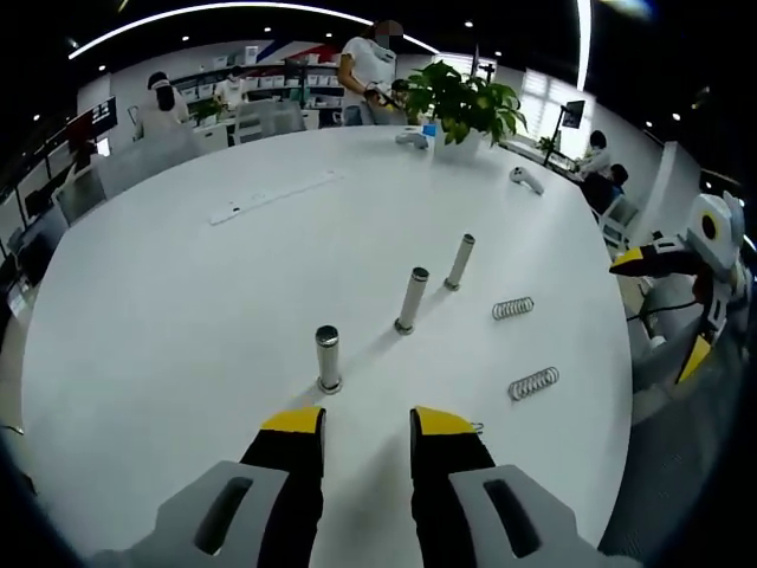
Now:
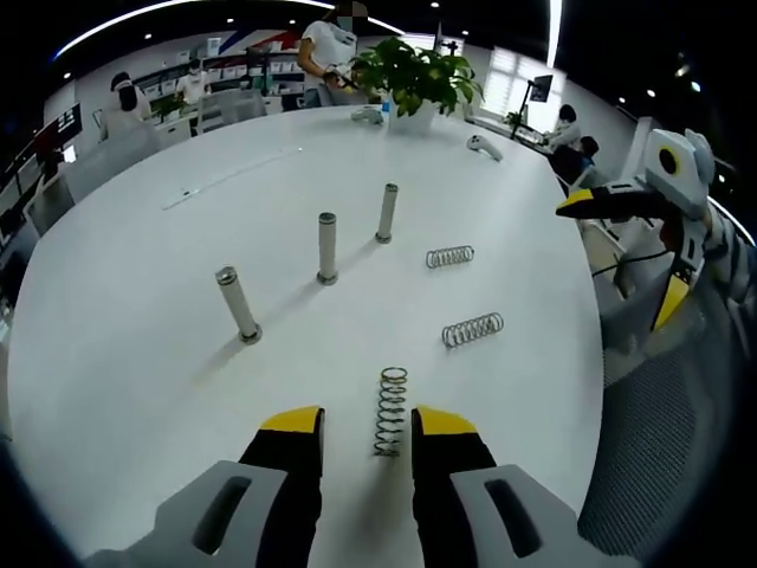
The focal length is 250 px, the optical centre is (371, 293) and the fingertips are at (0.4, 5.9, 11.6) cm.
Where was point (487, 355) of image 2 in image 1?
[544, 407]
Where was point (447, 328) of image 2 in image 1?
[514, 383]
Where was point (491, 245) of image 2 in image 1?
[544, 293]
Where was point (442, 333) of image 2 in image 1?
[509, 387]
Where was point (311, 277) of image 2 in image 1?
[387, 325]
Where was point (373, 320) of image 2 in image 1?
[449, 373]
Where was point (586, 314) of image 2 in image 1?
[620, 360]
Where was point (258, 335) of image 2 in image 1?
[339, 386]
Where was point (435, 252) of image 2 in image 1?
[501, 304]
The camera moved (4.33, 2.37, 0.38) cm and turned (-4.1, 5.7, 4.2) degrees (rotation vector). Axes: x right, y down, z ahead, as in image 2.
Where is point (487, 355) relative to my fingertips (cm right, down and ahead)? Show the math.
Same point in image 1: (544, 407)
Lens distortion: too large to triangulate
Depth by eye ≈ 16.7 cm
Right of the camera ≈ 8.6 cm
Down from the camera ≈ 4.6 cm
From the fingertips = (right, down, depth) - fingertips = (8.6, 4.6, 16.7) - (0.4, 5.9, 11.6) = (8.2, -1.3, 5.1) cm
Between the fingers? no
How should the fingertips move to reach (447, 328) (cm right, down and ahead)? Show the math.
Same point in image 1: (514, 383)
Lens distortion: too large to triangulate
Depth by eye ≈ 17.2 cm
Right of the camera ≈ 5.5 cm
Down from the camera ≈ 2.5 cm
From the fingertips = (right, down, depth) - fingertips = (5.5, 2.5, 17.2) - (0.4, 5.9, 11.6) = (5.1, -3.4, 5.6) cm
Between the fingers? no
